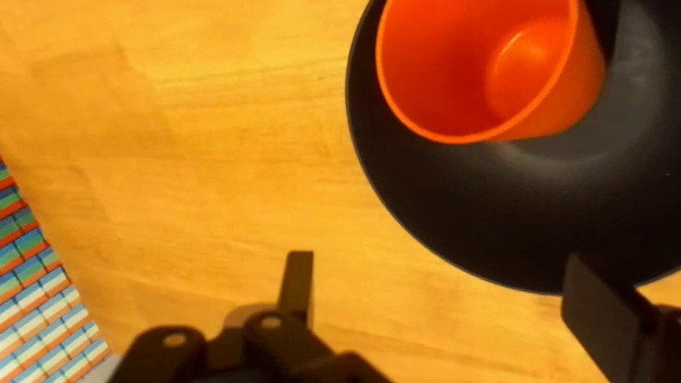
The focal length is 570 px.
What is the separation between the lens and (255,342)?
0.365ft

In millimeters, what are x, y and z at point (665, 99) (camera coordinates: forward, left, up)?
(265, -149, 42)

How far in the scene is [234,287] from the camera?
21.08 inches

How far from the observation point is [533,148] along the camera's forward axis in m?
0.308

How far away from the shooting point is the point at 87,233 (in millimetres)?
629

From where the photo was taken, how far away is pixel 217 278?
1.783ft

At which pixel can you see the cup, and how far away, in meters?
(484, 45), 0.279 meters

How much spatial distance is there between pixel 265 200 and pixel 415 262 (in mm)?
129

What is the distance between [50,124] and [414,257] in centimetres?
38.1

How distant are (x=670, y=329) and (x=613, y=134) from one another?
18.8 centimetres

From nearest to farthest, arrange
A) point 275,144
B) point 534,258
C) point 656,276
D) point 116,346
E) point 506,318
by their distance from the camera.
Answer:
point 656,276 → point 534,258 → point 506,318 → point 275,144 → point 116,346

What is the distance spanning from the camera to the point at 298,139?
0.398m

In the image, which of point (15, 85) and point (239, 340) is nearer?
point (239, 340)

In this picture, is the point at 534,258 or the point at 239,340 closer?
the point at 239,340

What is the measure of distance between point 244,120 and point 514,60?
0.665 feet

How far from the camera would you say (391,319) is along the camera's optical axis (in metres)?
0.444

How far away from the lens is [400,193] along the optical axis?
0.976 ft

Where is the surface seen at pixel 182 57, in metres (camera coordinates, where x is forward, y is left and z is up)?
(0.415, 0.114, 0.096)
